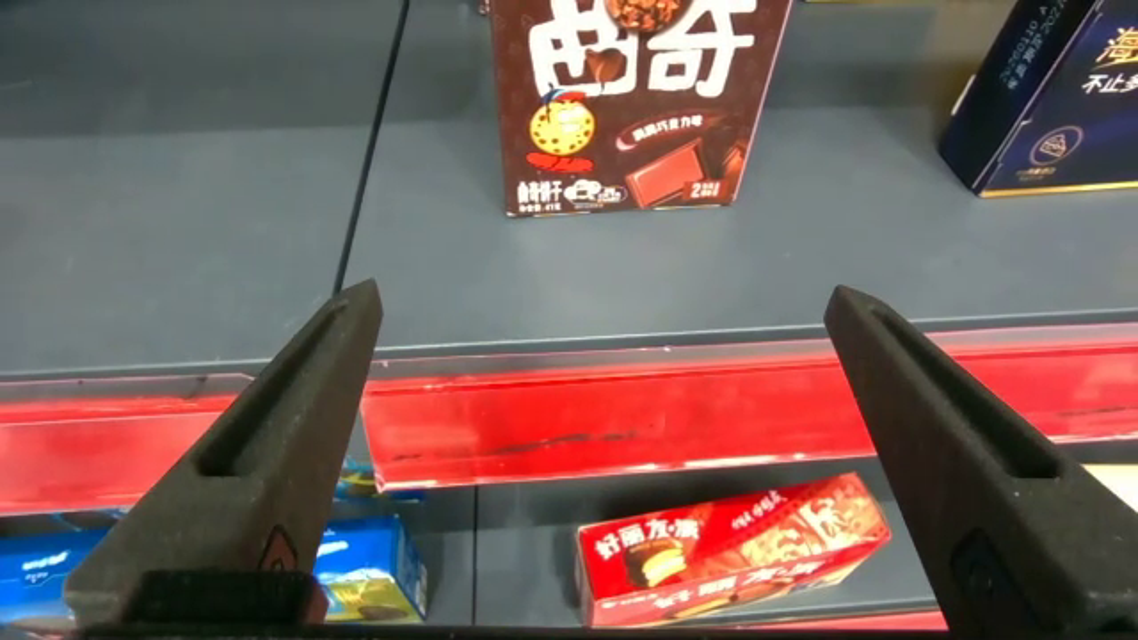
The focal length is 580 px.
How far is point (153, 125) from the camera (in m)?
0.261
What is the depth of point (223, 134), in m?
0.256
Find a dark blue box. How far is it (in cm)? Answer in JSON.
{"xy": [1049, 89], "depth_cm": 19.6}
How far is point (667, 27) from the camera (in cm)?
17.1
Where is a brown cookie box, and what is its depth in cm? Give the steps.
Pixel: (635, 98)
Edges: (498, 108), (761, 108)
Size in pixels = 761 - 498 = 263 px
Actual size ≈ 8.7 cm
Distance from the camera = focal length · actual size / size in pixels = 580 · 8.7 / 263 = 19.2 cm
